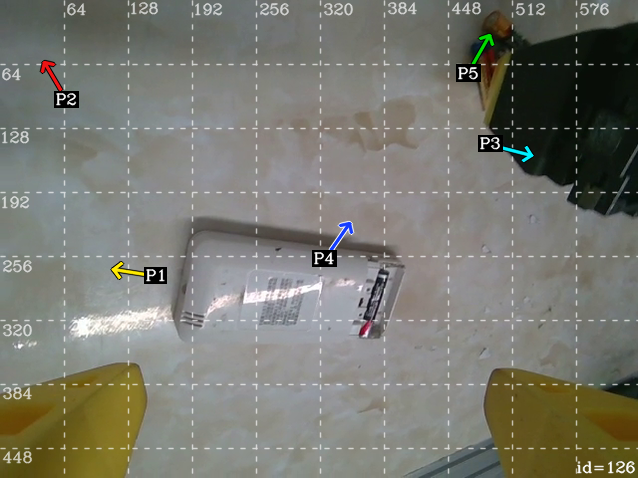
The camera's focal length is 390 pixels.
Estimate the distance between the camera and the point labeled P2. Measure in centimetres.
14.0 cm
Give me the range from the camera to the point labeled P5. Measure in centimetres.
22.5 cm
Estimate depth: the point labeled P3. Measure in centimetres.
17.3 cm
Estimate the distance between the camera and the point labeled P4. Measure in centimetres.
22.2 cm
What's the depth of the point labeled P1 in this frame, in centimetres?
17.2 cm
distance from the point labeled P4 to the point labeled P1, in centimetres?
12.2 cm
